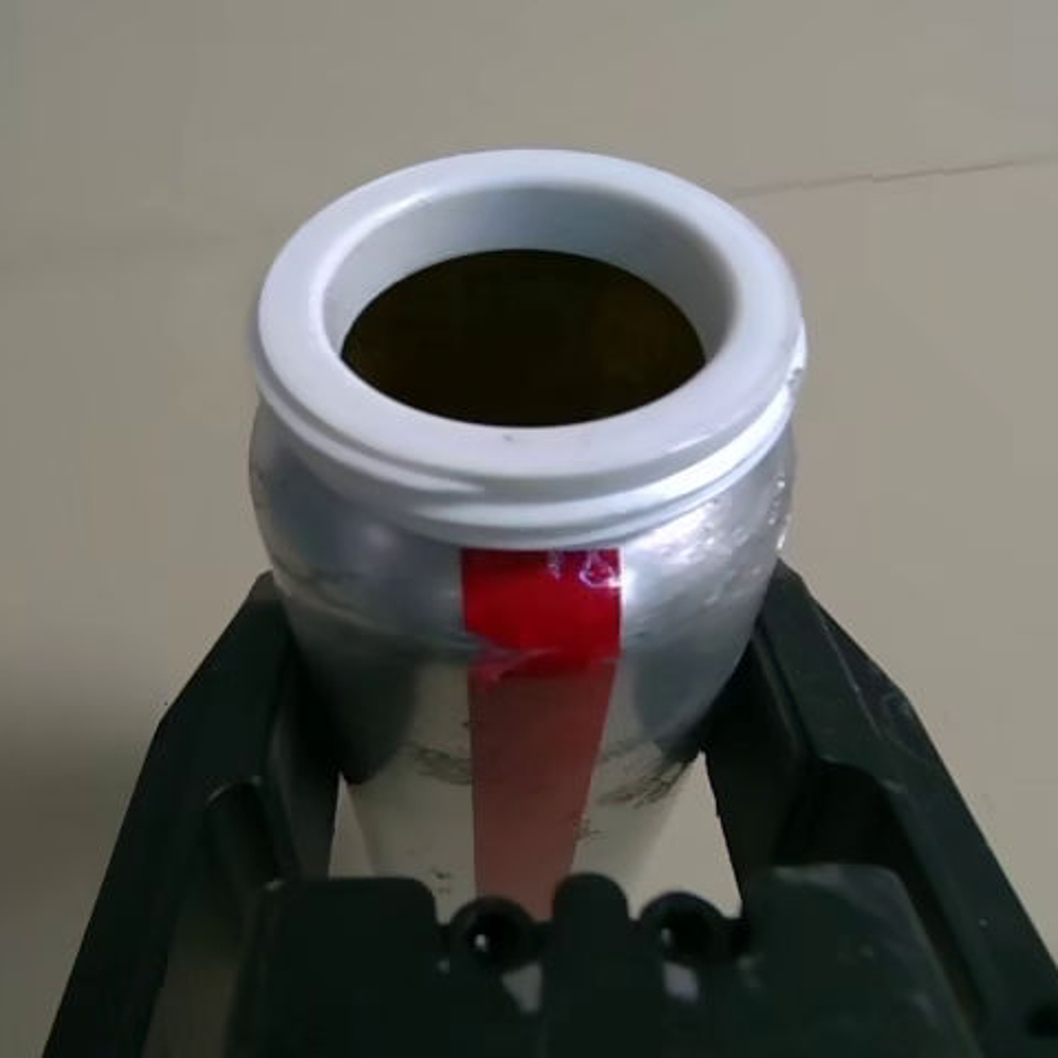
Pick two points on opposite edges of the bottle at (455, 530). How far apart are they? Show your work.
Actual span ≈ 4.7 cm
Opposite edges: (259, 526), (784, 537)
Apparent span = √((784 - 259)² + (537 - 526)²) = 525 px
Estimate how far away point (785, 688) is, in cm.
8.5
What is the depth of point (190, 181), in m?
0.337
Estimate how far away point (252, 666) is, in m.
0.091
